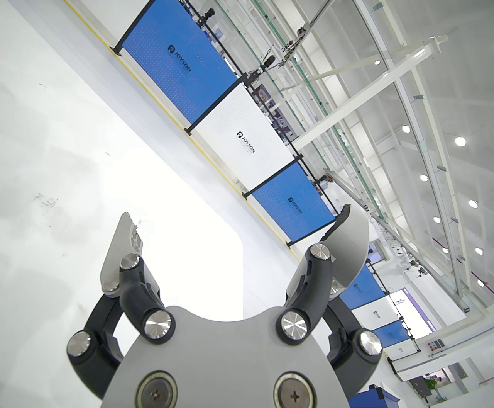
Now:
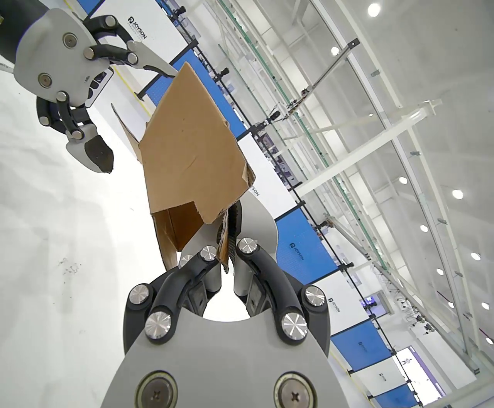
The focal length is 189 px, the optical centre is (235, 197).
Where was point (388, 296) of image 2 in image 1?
[385, 244]
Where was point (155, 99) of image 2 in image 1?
[133, 52]
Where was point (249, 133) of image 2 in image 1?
[241, 84]
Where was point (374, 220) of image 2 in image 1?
[374, 172]
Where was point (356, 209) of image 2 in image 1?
[356, 162]
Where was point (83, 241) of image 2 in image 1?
[57, 180]
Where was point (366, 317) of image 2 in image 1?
hidden
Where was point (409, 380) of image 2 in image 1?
[401, 317]
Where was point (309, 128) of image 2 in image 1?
[308, 75]
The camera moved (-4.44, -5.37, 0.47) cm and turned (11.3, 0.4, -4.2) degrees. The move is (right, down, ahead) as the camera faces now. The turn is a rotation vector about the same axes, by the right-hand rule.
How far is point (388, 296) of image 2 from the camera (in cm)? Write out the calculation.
In image 1: (385, 244)
Lens distortion: too large to triangulate
Depth by eye ≈ 494.7 cm
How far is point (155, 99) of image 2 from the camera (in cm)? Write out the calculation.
In image 1: (133, 52)
Lens distortion: too large to triangulate
Depth by eye ≈ 255.8 cm
